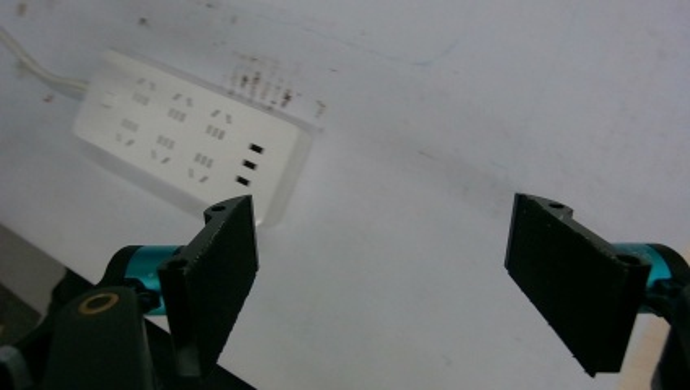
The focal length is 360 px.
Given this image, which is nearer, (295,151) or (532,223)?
(532,223)

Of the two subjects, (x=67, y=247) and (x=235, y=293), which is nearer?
(x=235, y=293)

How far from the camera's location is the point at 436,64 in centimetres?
27.8

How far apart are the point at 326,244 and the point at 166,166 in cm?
15.0

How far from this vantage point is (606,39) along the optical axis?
25.0cm

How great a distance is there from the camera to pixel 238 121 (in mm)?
284

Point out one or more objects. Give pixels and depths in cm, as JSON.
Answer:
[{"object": "power strip", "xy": [191, 138], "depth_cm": 29.5}]

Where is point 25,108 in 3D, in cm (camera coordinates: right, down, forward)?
(-34.3, -9.3, 37.8)

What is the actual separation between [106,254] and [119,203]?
51 millimetres

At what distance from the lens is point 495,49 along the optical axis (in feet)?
0.88

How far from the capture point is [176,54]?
1.104ft

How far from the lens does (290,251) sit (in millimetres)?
297

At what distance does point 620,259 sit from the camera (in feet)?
0.23

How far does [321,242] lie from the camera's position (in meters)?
0.29

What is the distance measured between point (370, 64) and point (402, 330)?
0.21 meters

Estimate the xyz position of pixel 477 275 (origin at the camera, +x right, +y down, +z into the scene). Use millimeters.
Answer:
(99, 60, 262)

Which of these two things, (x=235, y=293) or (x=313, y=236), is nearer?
(x=235, y=293)

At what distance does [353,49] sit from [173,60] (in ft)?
0.58
